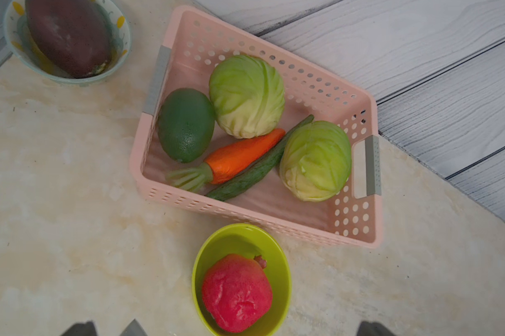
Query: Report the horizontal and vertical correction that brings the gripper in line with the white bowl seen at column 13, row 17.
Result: 20.4cm to the left; 8.9cm up
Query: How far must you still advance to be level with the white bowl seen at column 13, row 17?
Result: 25.1cm
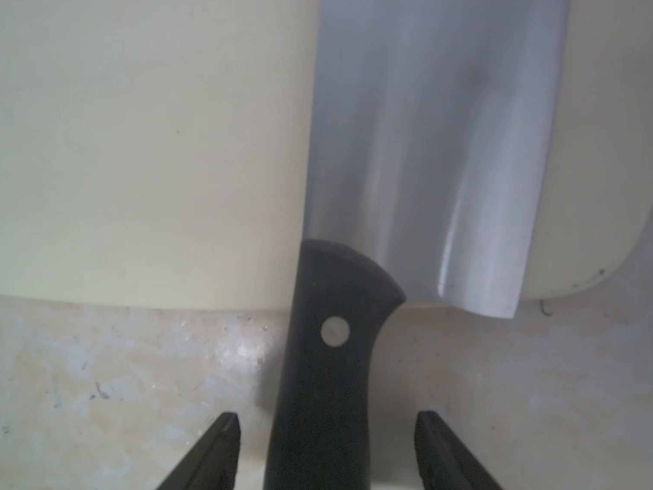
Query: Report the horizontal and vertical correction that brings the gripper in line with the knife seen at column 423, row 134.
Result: 2.7cm to the right; 7.7cm up
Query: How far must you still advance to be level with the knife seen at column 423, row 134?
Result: 2.7cm
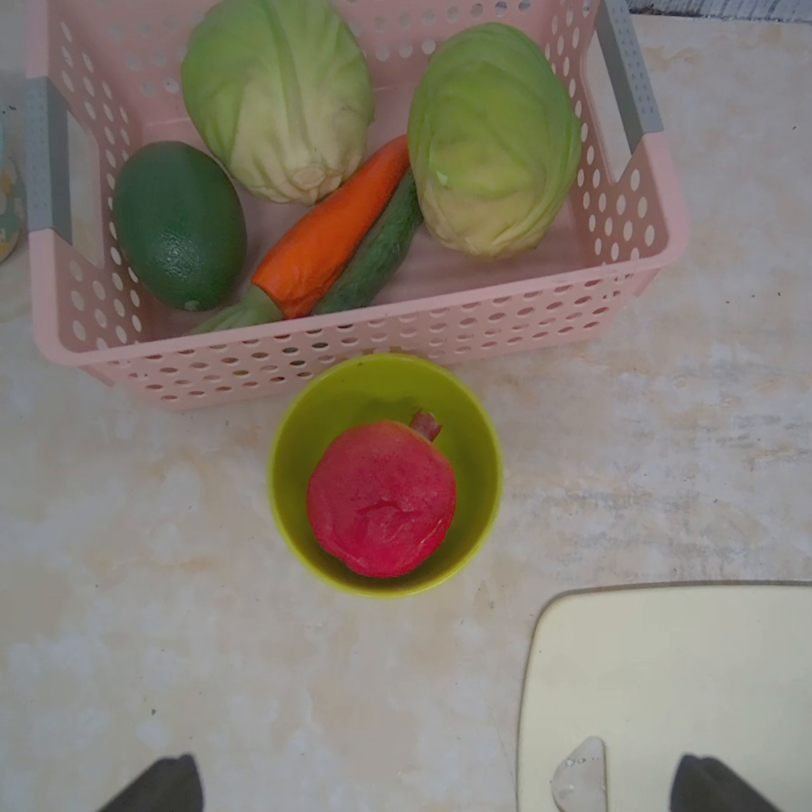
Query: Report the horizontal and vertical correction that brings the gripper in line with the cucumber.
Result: 2.2cm to the left; 6.3cm up
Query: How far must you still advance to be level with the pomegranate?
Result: 12.5cm
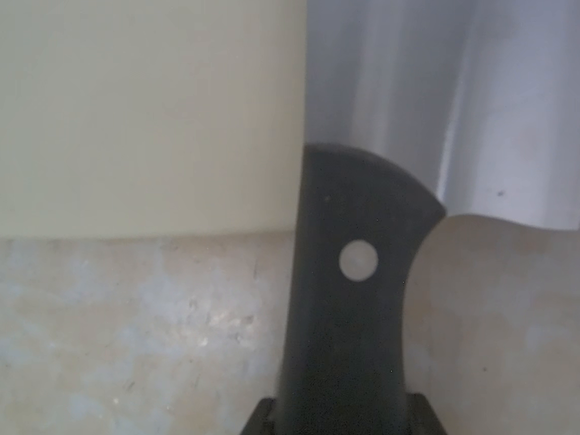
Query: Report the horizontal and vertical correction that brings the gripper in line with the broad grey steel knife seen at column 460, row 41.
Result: 2.8cm to the right; 8.3cm up
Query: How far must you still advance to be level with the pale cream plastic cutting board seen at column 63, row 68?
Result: 2.6cm
